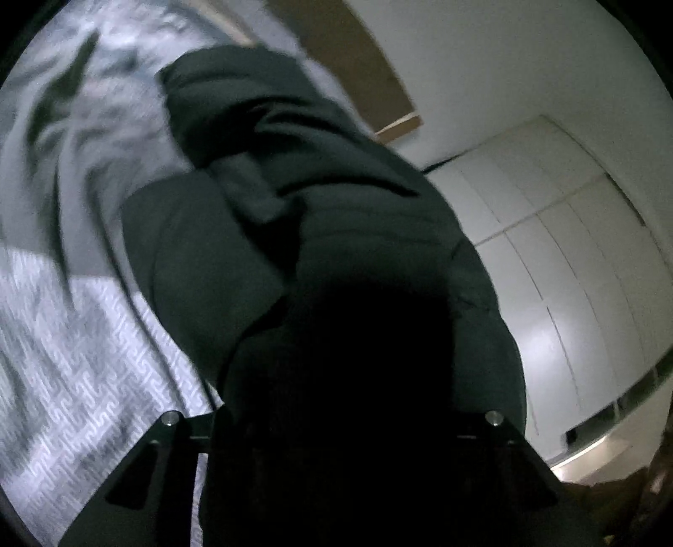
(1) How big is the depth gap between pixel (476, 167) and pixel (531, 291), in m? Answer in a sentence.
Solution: The difference in camera distance, pixel (476, 167) minus pixel (531, 291), is 0.44 m.
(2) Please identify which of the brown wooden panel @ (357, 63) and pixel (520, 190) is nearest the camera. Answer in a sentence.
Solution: Between the brown wooden panel @ (357, 63) and pixel (520, 190), the lens is nearest to the brown wooden panel @ (357, 63).
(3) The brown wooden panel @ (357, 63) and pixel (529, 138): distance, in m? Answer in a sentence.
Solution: Pixel (529, 138) lies at a distance from the brown wooden panel @ (357, 63) of about 1.50 m.
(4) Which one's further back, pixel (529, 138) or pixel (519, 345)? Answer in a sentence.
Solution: Of pixel (529, 138) and pixel (519, 345), the one farther from the camera is pixel (529, 138).
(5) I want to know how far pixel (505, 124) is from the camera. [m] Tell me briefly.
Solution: The depth of pixel (505, 124) is 1.49 m.
